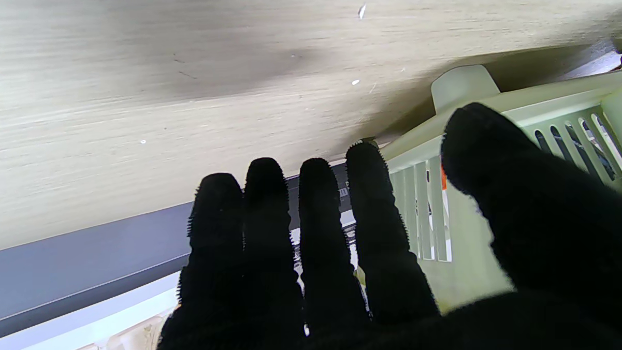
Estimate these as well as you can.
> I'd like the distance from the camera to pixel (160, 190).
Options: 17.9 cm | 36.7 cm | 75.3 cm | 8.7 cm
36.7 cm
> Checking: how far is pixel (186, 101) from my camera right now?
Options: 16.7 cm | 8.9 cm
16.7 cm
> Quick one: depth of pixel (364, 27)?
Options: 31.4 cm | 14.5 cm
14.5 cm
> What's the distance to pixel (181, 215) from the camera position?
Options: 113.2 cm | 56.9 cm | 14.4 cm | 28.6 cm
56.9 cm
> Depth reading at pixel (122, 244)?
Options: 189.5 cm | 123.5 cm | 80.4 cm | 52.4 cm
52.4 cm
